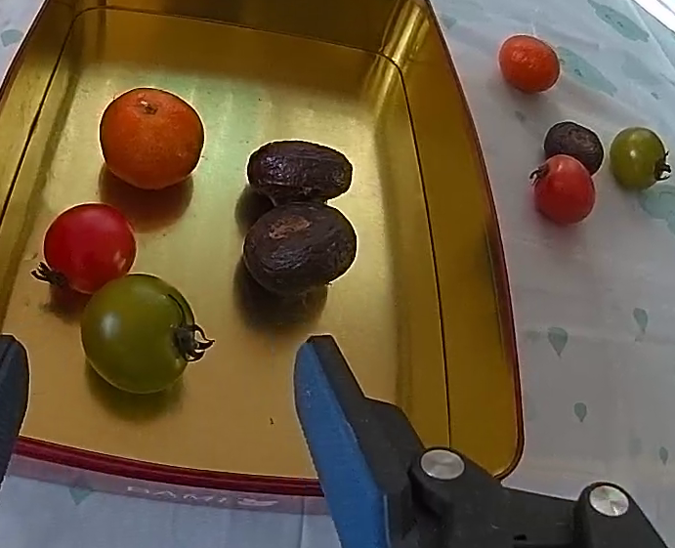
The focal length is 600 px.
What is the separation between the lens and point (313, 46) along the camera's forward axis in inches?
12.02

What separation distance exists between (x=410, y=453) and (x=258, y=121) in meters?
0.21

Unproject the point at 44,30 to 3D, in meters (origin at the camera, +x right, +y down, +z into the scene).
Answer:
(-0.114, -0.097, 0.205)

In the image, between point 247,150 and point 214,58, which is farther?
point 214,58

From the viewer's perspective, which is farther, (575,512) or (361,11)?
(361,11)

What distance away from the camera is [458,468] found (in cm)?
8.4

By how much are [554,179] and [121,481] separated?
22.9 cm

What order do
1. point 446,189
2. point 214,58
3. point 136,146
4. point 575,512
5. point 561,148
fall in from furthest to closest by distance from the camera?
point 561,148, point 214,58, point 446,189, point 136,146, point 575,512

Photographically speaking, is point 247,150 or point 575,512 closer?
point 575,512

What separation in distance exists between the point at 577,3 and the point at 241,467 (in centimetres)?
45.7

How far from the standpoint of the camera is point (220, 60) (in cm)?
27.9

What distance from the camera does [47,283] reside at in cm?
19.6

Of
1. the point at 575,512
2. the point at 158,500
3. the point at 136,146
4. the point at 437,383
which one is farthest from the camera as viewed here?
the point at 437,383

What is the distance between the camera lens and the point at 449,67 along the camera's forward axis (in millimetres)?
250

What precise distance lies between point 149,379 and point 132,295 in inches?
1.01

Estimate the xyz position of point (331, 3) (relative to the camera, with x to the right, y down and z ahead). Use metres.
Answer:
(0.002, -0.136, 0.287)

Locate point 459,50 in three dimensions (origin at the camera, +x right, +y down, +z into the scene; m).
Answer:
(0.081, -0.132, 0.349)

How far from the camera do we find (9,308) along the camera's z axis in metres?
0.19

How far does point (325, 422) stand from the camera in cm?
9.9

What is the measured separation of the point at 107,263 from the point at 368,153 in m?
0.14

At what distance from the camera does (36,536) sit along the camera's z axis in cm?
15.6

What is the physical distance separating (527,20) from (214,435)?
0.36 metres

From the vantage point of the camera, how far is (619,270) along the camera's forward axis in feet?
0.98
